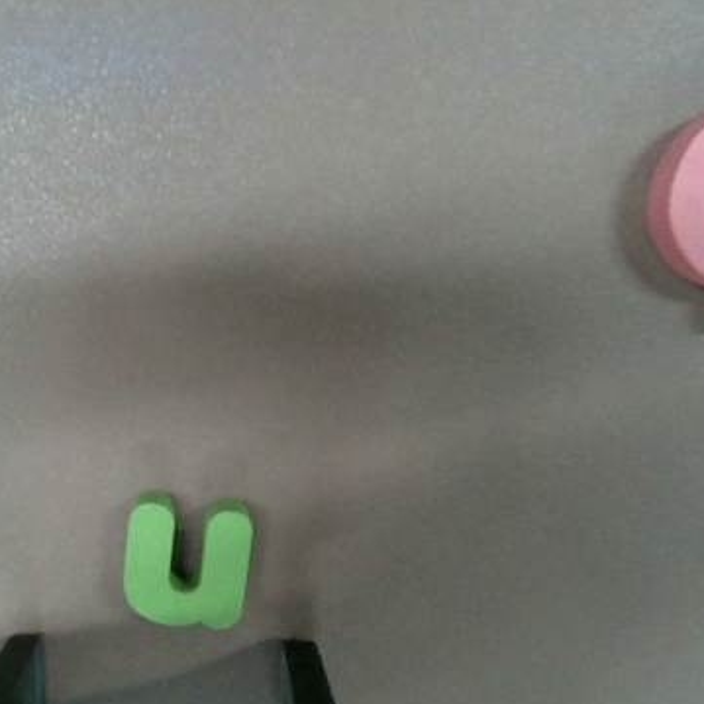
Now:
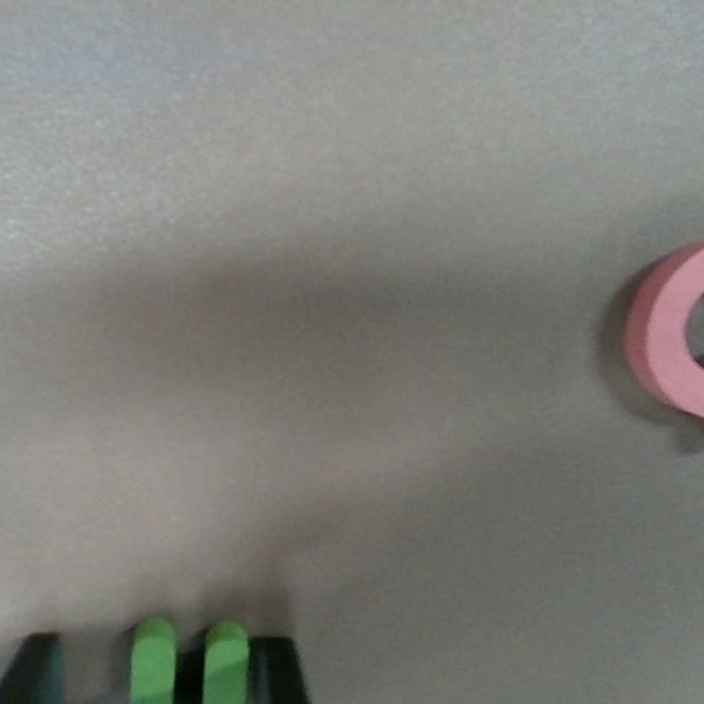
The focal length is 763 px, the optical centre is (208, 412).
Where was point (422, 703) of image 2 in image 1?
[427, 592]
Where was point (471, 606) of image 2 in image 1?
[480, 491]
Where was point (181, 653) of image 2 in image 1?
[180, 536]
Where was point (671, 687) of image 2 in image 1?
[680, 579]
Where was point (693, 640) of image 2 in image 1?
out of view
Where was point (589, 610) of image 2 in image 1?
[600, 497]
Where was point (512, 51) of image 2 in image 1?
out of view
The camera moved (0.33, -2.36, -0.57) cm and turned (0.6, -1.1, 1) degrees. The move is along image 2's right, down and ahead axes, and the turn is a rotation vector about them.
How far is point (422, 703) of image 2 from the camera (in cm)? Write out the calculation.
Match in image 1: (427, 592)
Lens distortion: small
With the camera's turn undone = (427, 592) rotated by (-0.6, 1.1, -1) degrees = (447, 598)
Disparity in y = 598 − 703 = -105 px
Pixels from centre = 598 − 412 = 186 px
Depth = (focal length × move down − pixels from centre × move ahead) / disparity = (763 × (-2.36) − 186 × (-0.57)) / (-105) = (-1800.68 − (-106.02)) / (-105) = -1694.66 / (-105) = 16.1 cm
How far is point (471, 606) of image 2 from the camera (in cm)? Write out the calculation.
Match in image 1: (480, 491)
Lens distortion: small
With the camera's turn undone = (480, 491) rotated by (-0.6, 1.1, -1) degrees = (498, 495)
Disparity in y = 495 − 606 = -111 px
Pixels from centre = 495 − 412 = 83 px
Depth = (focal length × move down − pixels from centre × move ahead) / disparity = (763 × (-2.36) − 83 × (-0.57)) / (-111) = (-1800.68 − (-47.31)) / (-111) = -1753.37 / (-111) = 15.8 cm
